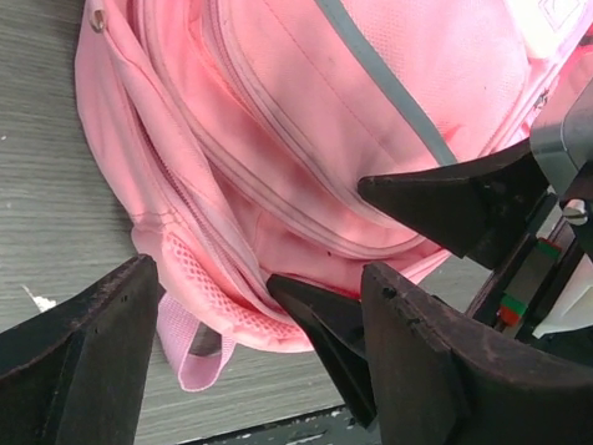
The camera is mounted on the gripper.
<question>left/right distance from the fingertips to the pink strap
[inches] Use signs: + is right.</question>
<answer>-1.4</answer>
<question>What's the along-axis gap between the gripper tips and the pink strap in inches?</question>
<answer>1.6</answer>
